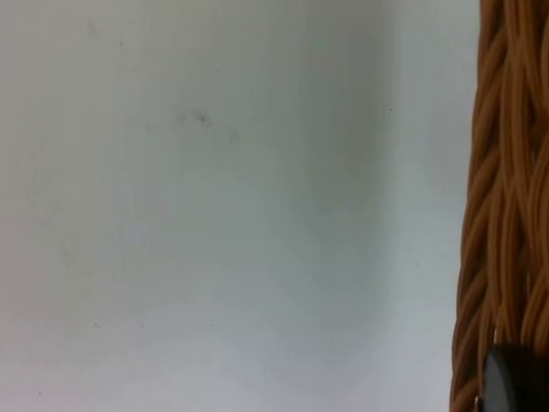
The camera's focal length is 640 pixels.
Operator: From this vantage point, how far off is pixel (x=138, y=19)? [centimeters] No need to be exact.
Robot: It's 27 centimeters away.
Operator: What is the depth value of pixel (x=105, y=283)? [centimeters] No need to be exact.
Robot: Looks like 28 centimeters.
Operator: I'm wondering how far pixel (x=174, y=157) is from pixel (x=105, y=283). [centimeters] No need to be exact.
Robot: roughly 6 centimeters
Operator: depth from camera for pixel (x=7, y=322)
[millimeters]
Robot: Looks like 262 millimeters.
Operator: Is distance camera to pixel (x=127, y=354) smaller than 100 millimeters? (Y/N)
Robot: N
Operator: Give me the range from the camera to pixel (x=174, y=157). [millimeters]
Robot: I'd estimate 288 millimeters.
